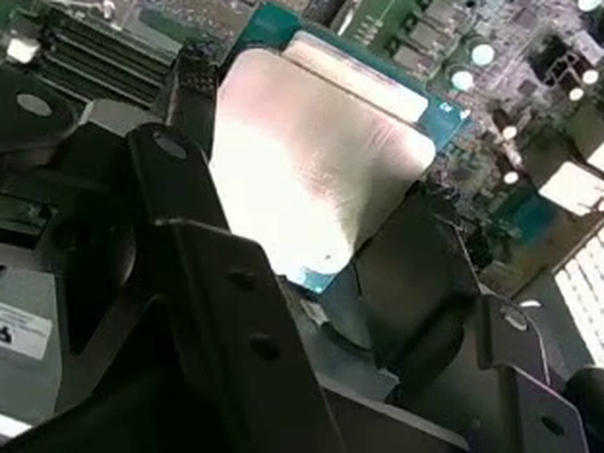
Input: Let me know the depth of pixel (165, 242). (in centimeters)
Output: 8.7 cm
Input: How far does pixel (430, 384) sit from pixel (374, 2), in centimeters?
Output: 19.6 cm
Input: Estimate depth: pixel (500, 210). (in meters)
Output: 0.342 m
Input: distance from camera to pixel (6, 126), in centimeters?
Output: 9.3 cm
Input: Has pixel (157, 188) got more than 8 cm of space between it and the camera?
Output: Yes
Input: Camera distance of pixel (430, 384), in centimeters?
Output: 12.0 cm
